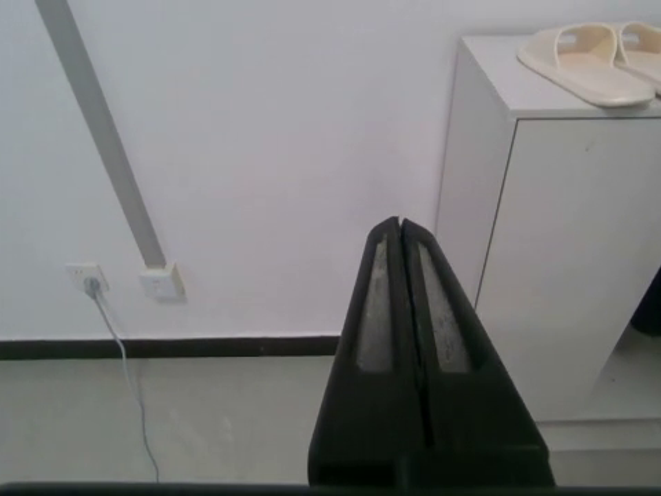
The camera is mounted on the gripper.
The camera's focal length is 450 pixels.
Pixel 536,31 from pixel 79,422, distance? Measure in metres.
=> About 1.103 m.
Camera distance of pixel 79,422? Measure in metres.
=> About 0.952 m.
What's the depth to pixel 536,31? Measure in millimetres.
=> About 602 mm.
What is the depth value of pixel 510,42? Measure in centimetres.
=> About 55.6 cm.
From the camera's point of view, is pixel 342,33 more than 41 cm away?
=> Yes.
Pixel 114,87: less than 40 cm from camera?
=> No.
